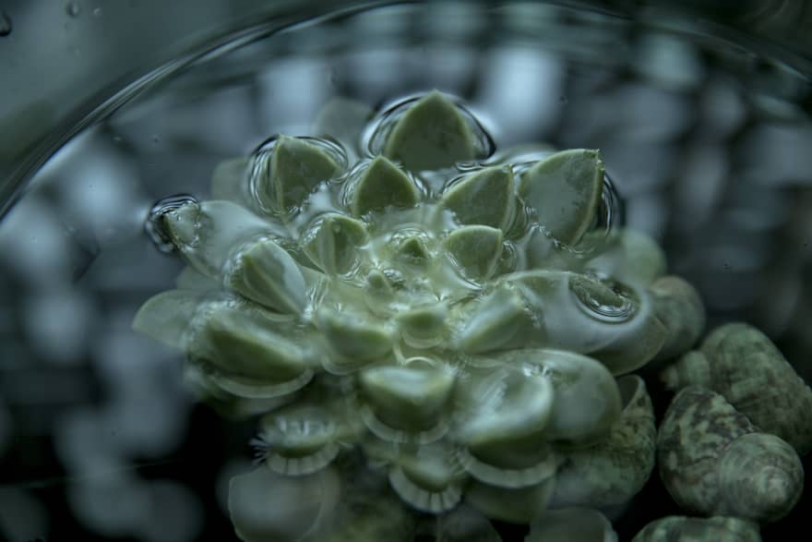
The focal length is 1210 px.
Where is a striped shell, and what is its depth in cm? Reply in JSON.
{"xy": [725, 460], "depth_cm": 16.6}
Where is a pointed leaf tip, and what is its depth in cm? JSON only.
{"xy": [565, 192], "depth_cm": 18.2}
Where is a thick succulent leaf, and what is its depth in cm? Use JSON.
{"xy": [593, 318], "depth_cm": 17.5}
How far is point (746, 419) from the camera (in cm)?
17.2
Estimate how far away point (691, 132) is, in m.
0.229
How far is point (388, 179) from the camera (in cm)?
18.1
